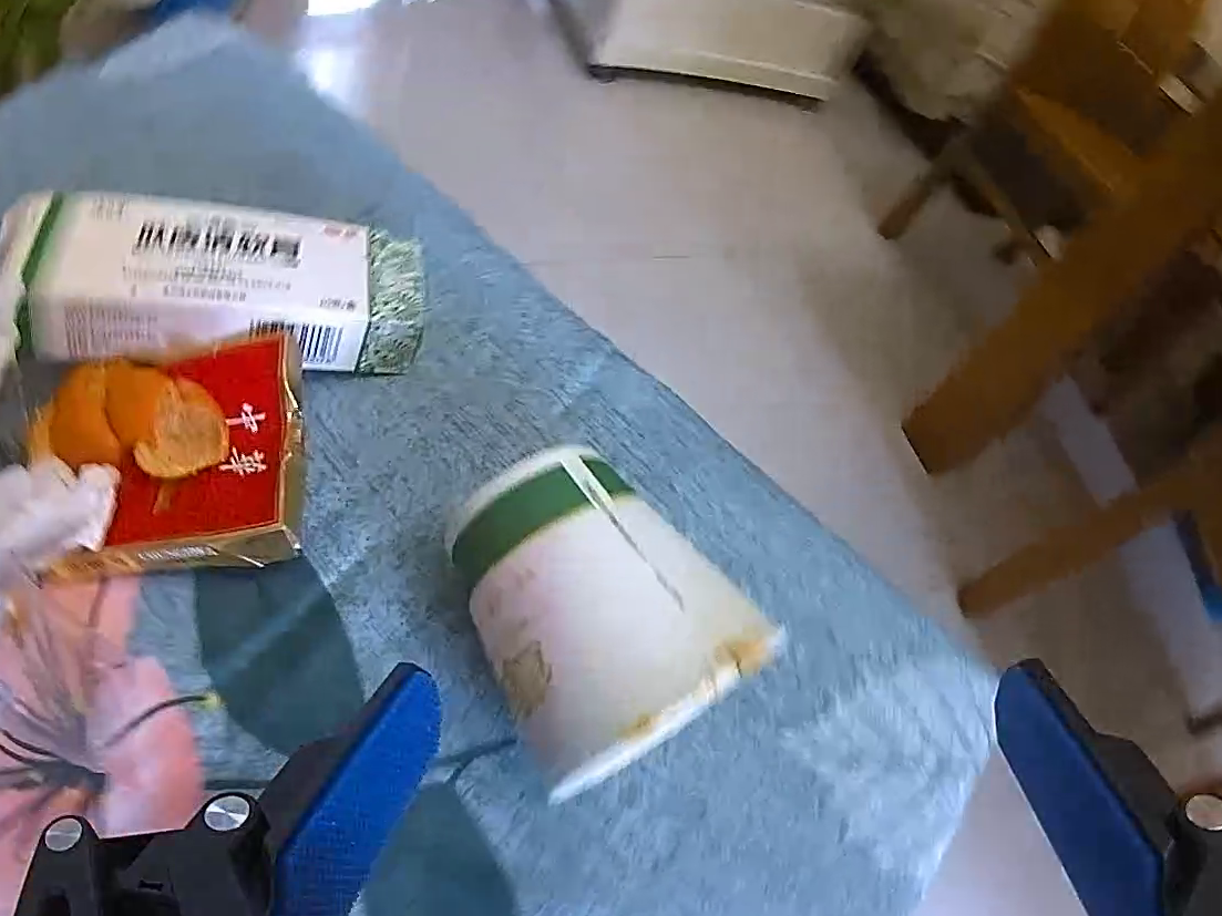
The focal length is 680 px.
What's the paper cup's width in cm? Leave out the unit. 5.9
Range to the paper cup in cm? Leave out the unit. 14.9
